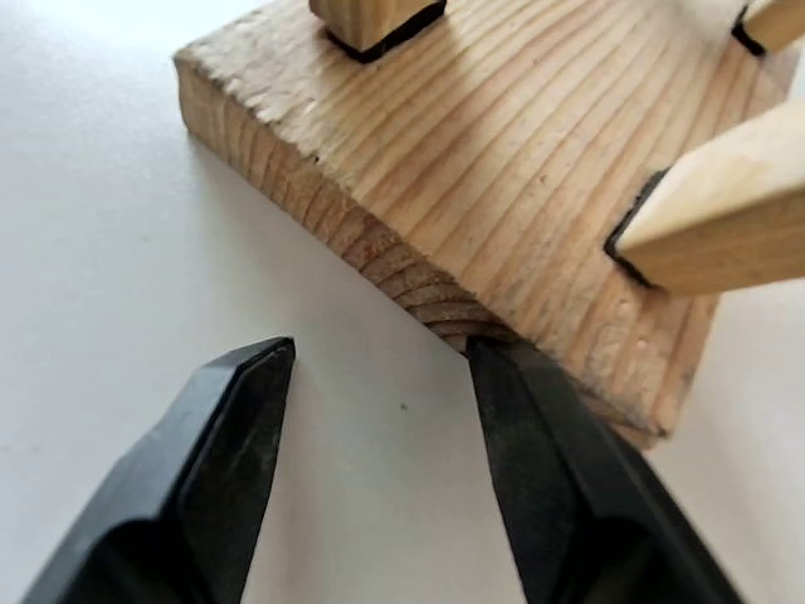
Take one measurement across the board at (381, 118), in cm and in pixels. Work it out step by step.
Actual size ≈ 12.5 cm
Endpoints: (179, 51), (632, 201)
Size in the image = √((632 - 179)² + (201 - 51)²) = 477 px
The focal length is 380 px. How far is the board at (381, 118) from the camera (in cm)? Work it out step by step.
Depth = focal length · actual size / size in the image = 380 · 12.5 / 477 = 10.0 cm
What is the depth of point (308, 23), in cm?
10.0
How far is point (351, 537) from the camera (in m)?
0.089
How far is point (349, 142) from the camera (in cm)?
9.2
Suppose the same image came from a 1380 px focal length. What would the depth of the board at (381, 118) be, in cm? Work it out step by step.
Depth = focal length · actual size / size in the image = 1380 · 12.5 / 477 = 36.2 cm
